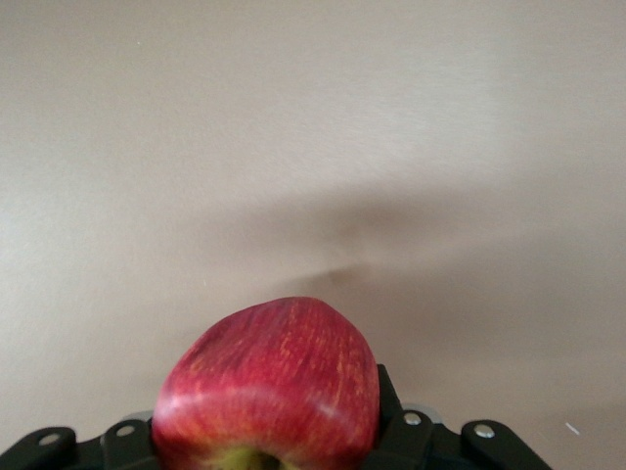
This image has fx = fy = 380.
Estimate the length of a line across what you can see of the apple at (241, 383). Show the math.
Real size ≈ 6.1 cm
Endpoints: (164, 383), (378, 383)
Size in pixels = 378 − 164 = 214 px
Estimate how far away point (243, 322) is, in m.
0.114
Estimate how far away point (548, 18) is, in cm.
18.2
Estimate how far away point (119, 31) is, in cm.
21.1
